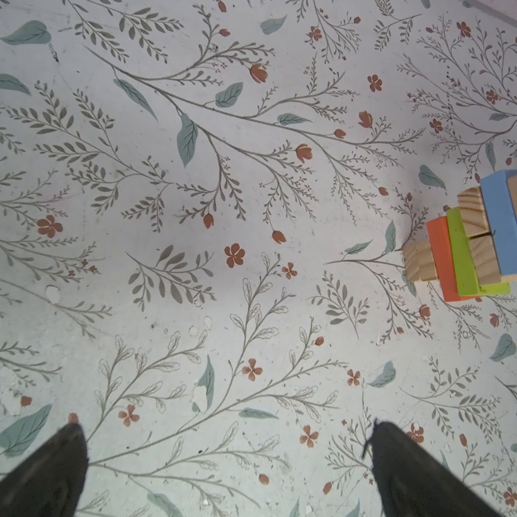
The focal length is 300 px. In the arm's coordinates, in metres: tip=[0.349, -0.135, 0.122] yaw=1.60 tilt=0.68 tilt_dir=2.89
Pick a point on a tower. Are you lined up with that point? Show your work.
Tower: pixel (482, 244)
Going straight down, the gripper lands at: (191, 379)
Offset right in the picture: about 0.184 m
Offset up in the picture: about 0.084 m
Picture right, in the arm's axes = (cos(yaw), sin(yaw)) = (cos(1.60), sin(1.60)) = (-0.029, 1.000)
Picture up, in the arm's axes = (-sin(yaw), cos(yaw)) = (-1.000, -0.029)
Move = offset right * picture right + offset up * picture up = 0.184 * (-0.029, 1.000) + 0.084 * (-1.000, -0.029) = (-0.089, 0.182) m
Target = tip + move = (0.349, -0.135) + (-0.089, 0.182) = (0.260, 0.047) m
Length of the move = sqrt((-0.089)^2 + 0.182^2) = 0.203 m
Lined up (within 0.02 m)? 0.203 >= 0.02, so no
